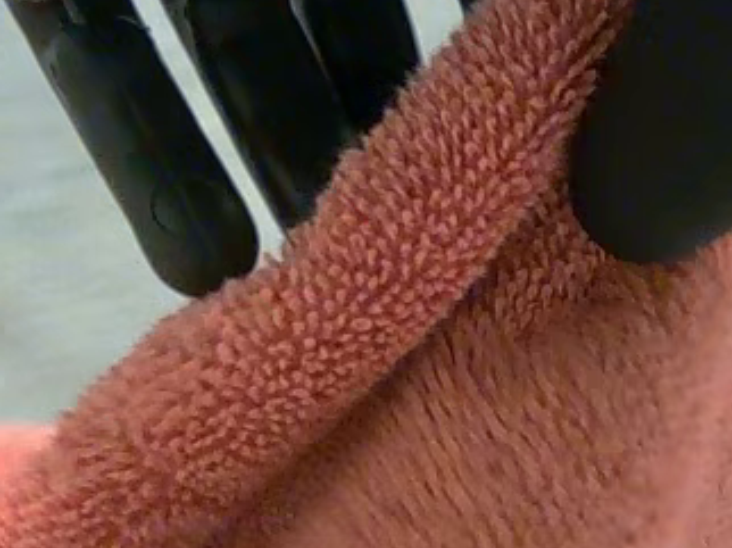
Question: Tell me how far into the scene the spot at pixel x=3, y=146 sits, measured from the camera.
Answer: Approximately 60.9cm.

Question: Depth estimate for the spot at pixel x=44, y=242, please.
Answer: 61.9cm, roughly.

Question: distance from the spot at pixel x=44, y=242 to the spot at pixel x=44, y=396?
Answer: About 10.3cm, straight-line.

Question: What's the range from the camera to the spot at pixel x=44, y=396?
Answer: 61.3cm or so.

Question: Any idea how far the spot at pixel x=19, y=287 is from the spot at pixel x=3, y=146?
Answer: Around 9.4cm.

Question: What depth does the camera see the spot at pixel x=19, y=287 at?
Answer: Looks like 60.8cm.

Question: what is distance of the spot at pixel x=92, y=169 to the camera
Answer: Looks like 63.9cm.

